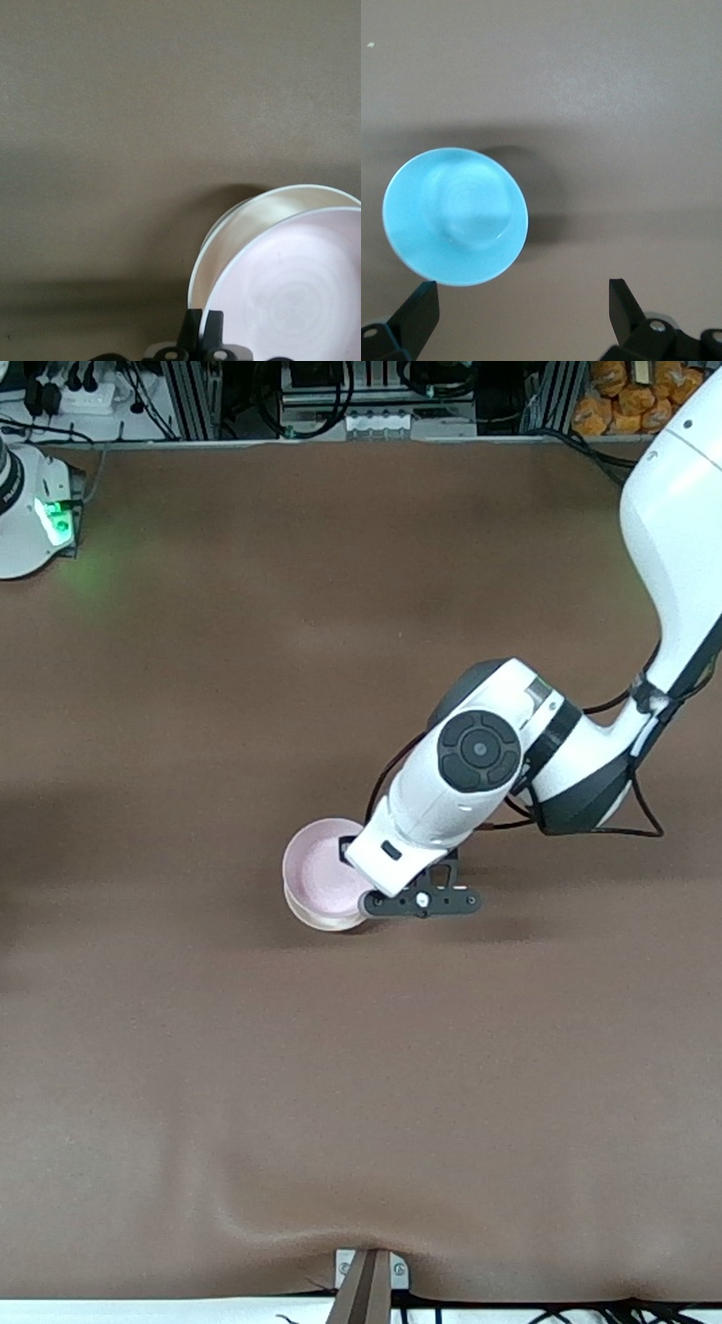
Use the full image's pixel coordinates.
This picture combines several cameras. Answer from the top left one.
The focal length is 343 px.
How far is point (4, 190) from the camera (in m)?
0.181
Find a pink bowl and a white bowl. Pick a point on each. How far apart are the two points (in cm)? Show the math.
Pink bowl: at (337, 309), depth ≈ 18.8 cm
White bowl: at (257, 217), depth ≈ 19.3 cm
Offset across the image ≈ 6.7 cm
Depth offset = 19.3 - 18.8 = 0.5 cm
Distance = √(offset across the image² + depth offset²) = √(6.7² + 0.5²) = 6.7 cm
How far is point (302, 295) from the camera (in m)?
0.188
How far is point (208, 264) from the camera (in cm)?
18.9
